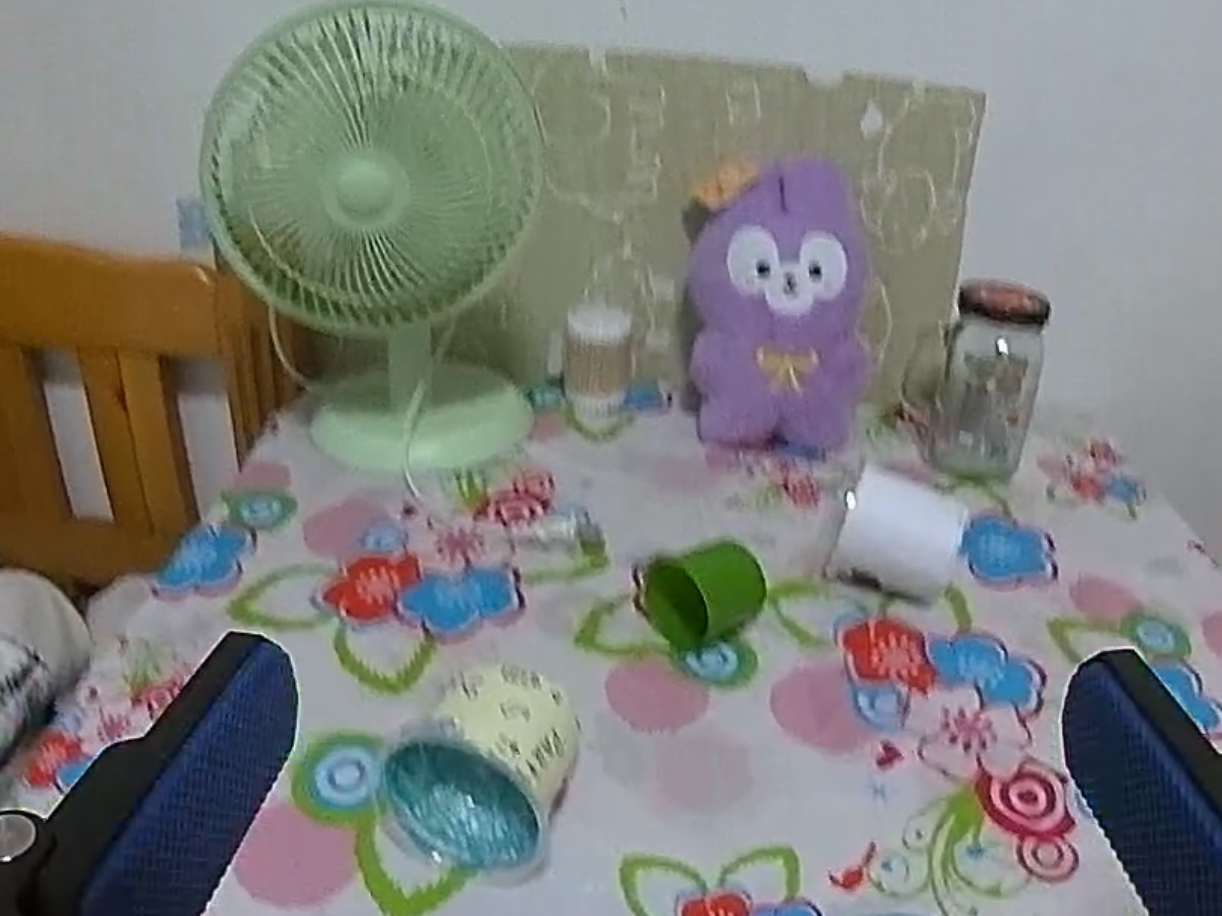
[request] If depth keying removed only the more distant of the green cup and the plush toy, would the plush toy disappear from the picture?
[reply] yes
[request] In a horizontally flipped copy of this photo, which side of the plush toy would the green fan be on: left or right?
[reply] right
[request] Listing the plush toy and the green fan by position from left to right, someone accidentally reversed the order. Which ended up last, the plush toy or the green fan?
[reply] the green fan
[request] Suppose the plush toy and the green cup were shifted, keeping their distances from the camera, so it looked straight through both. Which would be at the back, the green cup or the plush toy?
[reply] the plush toy
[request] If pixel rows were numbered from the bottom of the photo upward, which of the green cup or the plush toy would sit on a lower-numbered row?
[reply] the green cup
